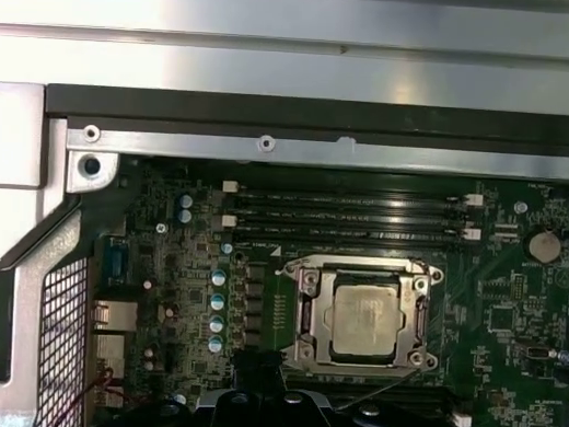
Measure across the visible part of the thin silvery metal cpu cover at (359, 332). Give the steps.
Physical size ≈ 7.5 cm
Endpoints: (359, 256), (359, 374)
Size in pixels = 374 - 256 = 118 px
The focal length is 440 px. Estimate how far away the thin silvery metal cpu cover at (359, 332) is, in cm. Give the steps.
Distance from the camera = focal length · physical size / size in pixels = 440 · 7.5 / 118 = 28.0 cm
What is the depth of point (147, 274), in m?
0.27
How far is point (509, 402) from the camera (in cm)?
27.8
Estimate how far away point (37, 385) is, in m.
0.14
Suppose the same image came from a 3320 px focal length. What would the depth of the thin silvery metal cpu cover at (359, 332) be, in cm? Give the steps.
Distance from the camera = focal length · physical size / size in pixels = 3320 · 7.5 / 118 = 211.0 cm
